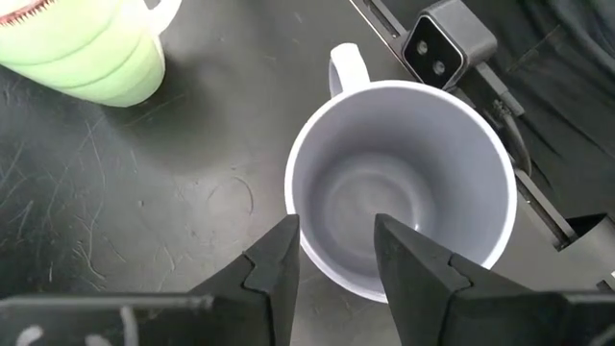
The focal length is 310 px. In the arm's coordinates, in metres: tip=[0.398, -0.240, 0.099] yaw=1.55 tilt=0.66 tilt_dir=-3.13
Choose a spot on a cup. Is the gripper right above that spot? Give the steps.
Cup: at (398, 153)
Going straight down, the gripper lands at: (330, 249)
Gap right in the image ≈ 0.041 m
Gap up in the image ≈ 0.055 m
Image right, in the arm's axes = (cos(yaw), sin(yaw)) = (cos(1.55), sin(1.55)) = (0.021, 1.000)
Image up, in the arm's axes = (-sin(yaw), cos(yaw)) = (-1.000, 0.021)
Move = gap right × image right + gap up × image up = 0.041 × (0.021, 1.000) + 0.055 × (-1.000, 0.021) = (-0.054, 0.042) m
Goal = tip + move = (0.398, -0.240) + (-0.054, 0.042) = (0.344, -0.198) m
Length of the move = √((-0.054)² + 0.042²) = 0.068 m
Lined up (within 0.02 m)? 0.068 ≥ 0.02, so no
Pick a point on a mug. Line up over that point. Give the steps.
Mug: at (80, 44)
Going straight down, the gripper lands at: (330, 249)
Gap right in the image ≈ -0.125 m
Gap up in the image ≈ 0.095 m
Image right, in the arm's axes = (cos(yaw), sin(yaw)) = (cos(1.55), sin(1.55)) = (0.021, 1.000)
Image up, in the arm's axes = (-sin(yaw), cos(yaw)) = (-1.000, 0.021)
Move = gap right × image right + gap up × image up = -0.125 × (0.021, 1.000) + 0.095 × (-1.000, 0.021) = (-0.098, -0.123) m
Goal = tip + move = (0.398, -0.240) + (-0.098, -0.123) = (0.300, -0.363) m
Length of the move = √((-0.098)² + (-0.123)²) = 0.157 m
Lined up before the move (within 0.02 m)? 0.157 ≥ 0.02, so no
